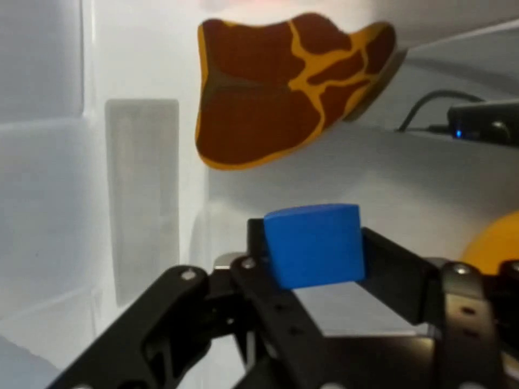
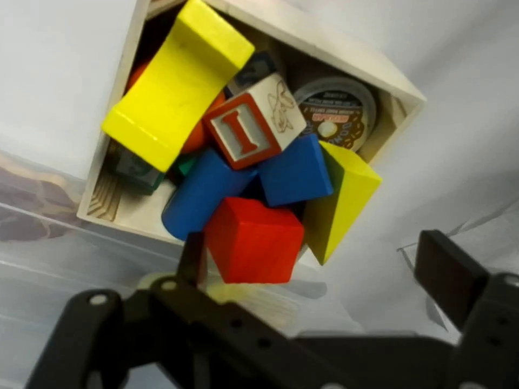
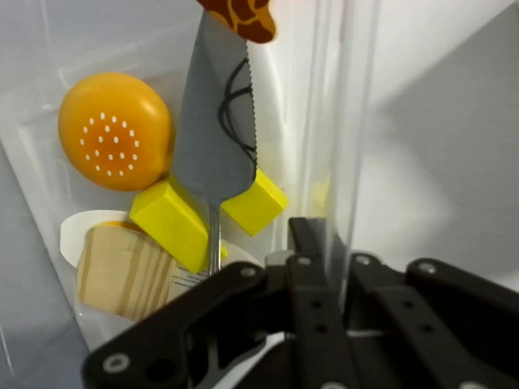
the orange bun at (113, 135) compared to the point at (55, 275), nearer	The orange bun at (113, 135)
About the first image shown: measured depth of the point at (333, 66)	0.167 m
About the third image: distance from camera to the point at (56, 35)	0.257 m
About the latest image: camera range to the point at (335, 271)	0.136 m
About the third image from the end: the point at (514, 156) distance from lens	0.160 m
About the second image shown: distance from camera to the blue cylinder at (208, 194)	0.203 m
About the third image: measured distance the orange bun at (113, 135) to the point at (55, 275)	0.156 m
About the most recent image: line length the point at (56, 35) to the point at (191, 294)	0.230 m
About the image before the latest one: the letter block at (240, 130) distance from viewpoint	0.175 m
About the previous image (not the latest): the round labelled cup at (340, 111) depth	0.194 m
